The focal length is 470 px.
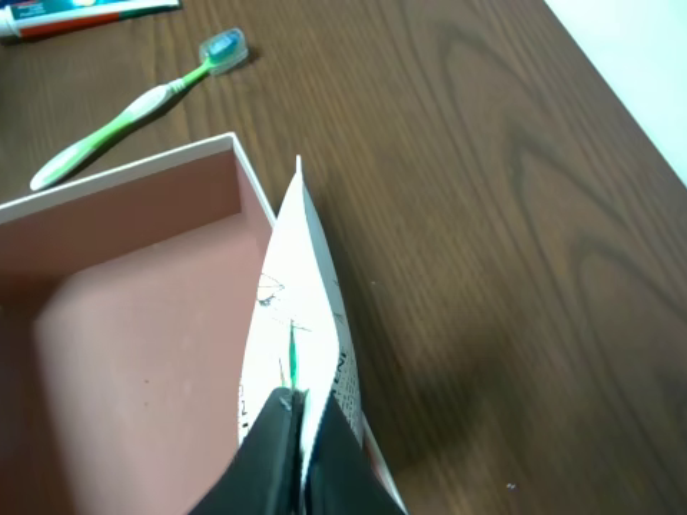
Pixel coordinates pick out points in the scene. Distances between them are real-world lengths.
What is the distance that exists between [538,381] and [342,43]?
0.956 feet

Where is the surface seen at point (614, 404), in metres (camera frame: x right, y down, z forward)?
(0.169, 0.092, 0.308)

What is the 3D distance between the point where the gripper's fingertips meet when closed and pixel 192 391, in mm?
198

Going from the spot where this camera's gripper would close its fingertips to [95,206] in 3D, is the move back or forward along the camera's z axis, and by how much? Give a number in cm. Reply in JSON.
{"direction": "forward", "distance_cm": 13.2}

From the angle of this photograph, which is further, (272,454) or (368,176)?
(368,176)

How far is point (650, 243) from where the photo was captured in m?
0.354

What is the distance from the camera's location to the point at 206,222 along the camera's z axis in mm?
303

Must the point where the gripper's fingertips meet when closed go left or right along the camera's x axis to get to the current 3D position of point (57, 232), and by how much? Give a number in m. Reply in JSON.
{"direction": "left", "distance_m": 0.142}

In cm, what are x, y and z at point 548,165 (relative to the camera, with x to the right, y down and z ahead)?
(15.4, -7.0, 36.6)

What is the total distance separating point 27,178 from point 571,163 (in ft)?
1.302

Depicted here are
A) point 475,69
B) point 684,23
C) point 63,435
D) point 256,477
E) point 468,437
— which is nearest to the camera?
point 256,477

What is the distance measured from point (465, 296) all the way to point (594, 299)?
0.090m

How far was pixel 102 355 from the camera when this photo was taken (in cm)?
26.7

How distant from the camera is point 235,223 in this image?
0.310 meters

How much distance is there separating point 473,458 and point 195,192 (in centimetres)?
22.6

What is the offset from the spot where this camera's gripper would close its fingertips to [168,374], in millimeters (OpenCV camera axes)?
(-96, 36, 176)

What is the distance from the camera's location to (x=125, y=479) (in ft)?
0.812

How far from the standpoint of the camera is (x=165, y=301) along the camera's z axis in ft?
0.934

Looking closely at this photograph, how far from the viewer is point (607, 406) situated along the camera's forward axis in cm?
30.6

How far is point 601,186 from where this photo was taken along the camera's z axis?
36.6 centimetres

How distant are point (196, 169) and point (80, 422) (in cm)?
16.0

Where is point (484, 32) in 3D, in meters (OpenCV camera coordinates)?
(0.119, -0.192, 0.405)

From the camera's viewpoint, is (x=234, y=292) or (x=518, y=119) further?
(x=518, y=119)

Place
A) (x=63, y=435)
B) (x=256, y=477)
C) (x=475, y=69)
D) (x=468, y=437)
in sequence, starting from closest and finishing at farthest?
(x=256, y=477), (x=63, y=435), (x=468, y=437), (x=475, y=69)

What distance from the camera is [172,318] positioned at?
11.10 inches

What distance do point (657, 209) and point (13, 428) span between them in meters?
0.456

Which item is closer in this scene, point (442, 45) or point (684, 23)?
point (684, 23)
